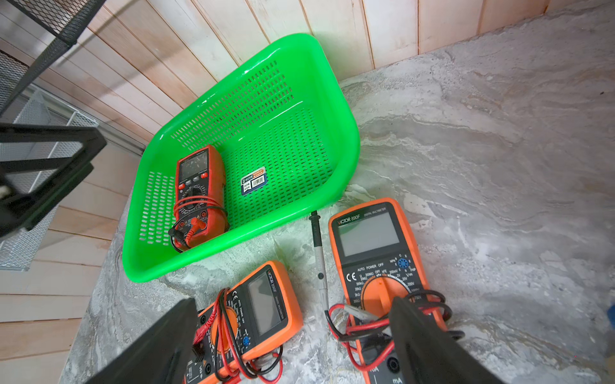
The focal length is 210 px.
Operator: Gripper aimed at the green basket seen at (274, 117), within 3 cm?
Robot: no
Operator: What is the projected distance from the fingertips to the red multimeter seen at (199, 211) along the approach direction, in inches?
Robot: Close to 8.8 in.
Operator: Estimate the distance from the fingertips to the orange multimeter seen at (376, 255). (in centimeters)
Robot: Close to 14.6 cm.
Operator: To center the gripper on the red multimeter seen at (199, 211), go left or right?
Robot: Left, as far as I can tell.
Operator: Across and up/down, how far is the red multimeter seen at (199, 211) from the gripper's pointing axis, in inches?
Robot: Move 5.9 in left and 3.6 in down.
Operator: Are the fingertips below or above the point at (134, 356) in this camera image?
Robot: In the camera image, the fingertips are above the point at (134, 356).
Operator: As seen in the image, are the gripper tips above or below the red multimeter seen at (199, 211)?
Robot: The gripper tips appear below the red multimeter seen at (199, 211) in the image.
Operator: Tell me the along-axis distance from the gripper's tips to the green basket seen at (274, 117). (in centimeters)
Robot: Roughly 35.8 cm.
